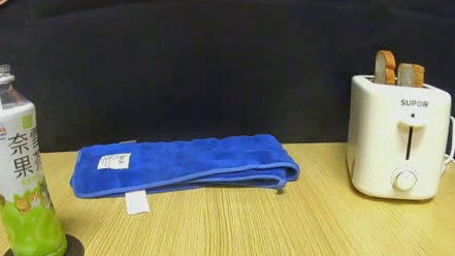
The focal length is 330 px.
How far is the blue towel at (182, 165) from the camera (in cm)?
58.8
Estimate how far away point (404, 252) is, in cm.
29.7
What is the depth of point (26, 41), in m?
0.595
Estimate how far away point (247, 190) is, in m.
0.510
